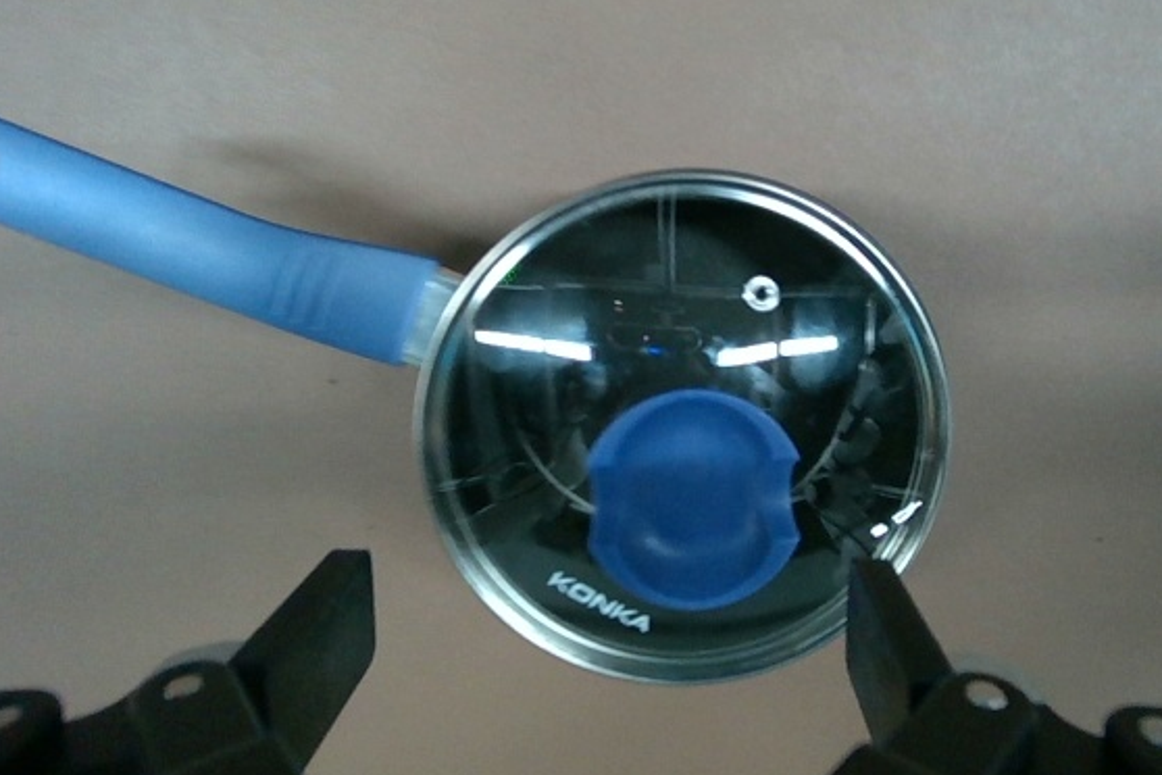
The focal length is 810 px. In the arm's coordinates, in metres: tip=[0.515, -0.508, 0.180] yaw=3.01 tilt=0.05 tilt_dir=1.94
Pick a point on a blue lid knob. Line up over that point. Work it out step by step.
Blue lid knob: at (694, 530)
Spot straight below the gripper: (619, 506)
Offset right in the picture ~ 0.020 m
Offset up in the picture ~ -0.008 m
Picture right, in the arm's axes = (cos(yaw), sin(yaw)) = (cos(3.01), sin(3.01)) = (-0.991, 0.131)
Picture up, in the arm's axes = (-sin(yaw), cos(yaw)) = (-0.131, -0.991)
Move = offset right * picture right + offset up * picture up = 0.020 * (-0.991, 0.131) + (-0.008) * (-0.131, -0.991) = (-0.019, 0.011) m
New position = tip + move = (0.515, -0.508) + (-0.019, 0.011) = (0.496, -0.497) m
Distance to move = sqrt((-0.019)**2 + 0.011**2) = 0.022 m
Lined up already (within 0.02 m)? 0.022 >= 0.02, so no
